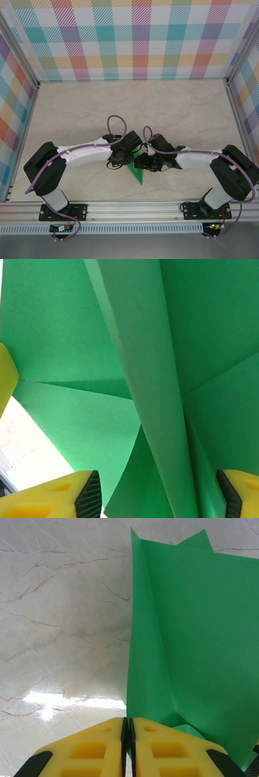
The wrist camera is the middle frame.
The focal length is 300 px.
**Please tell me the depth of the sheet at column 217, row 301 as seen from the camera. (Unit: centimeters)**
Roughly 8.0 centimeters.

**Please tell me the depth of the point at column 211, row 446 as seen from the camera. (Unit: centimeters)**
Roughly 9.6 centimeters.

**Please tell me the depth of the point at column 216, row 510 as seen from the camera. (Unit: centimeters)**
Roughly 9.0 centimeters.

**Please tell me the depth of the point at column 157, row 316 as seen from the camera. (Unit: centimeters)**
Roughly 7.7 centimeters.

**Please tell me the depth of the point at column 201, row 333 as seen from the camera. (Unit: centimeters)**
Roughly 8.5 centimeters.

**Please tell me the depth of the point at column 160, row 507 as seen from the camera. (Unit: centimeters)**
Roughly 11.6 centimeters.

